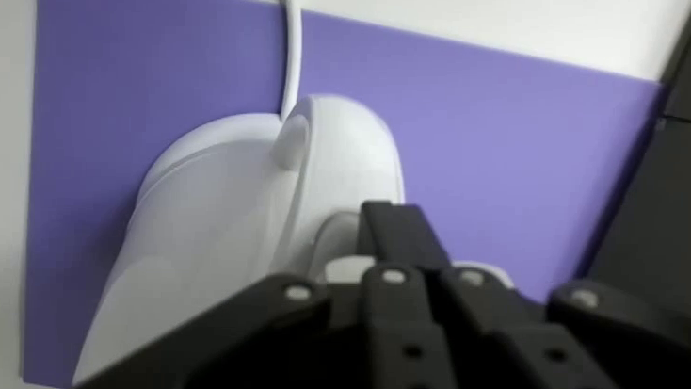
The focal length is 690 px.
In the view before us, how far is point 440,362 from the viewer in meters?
0.098

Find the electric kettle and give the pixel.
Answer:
(219, 236)

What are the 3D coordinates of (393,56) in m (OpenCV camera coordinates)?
(0.022, -0.064, 0.322)

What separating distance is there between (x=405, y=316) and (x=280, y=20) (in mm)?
222

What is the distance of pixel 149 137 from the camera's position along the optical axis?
1.099 feet

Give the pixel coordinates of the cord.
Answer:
(292, 46)

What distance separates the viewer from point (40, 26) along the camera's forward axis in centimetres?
30.6

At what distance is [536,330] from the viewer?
10.8 cm

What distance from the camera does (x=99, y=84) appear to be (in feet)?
1.051

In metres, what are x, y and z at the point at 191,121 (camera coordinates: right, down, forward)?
(-0.075, -0.036, 0.331)

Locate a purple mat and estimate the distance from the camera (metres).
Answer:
(482, 132), 0.343 metres

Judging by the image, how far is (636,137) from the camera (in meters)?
0.350

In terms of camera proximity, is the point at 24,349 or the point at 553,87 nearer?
the point at 553,87

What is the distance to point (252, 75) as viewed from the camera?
32.2 centimetres

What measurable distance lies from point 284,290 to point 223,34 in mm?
217

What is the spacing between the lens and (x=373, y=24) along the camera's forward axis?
314 mm

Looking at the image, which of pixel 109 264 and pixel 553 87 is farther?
pixel 109 264

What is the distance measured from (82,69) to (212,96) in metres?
0.063

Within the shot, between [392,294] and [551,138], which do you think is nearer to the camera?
[392,294]

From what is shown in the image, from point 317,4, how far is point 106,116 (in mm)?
116
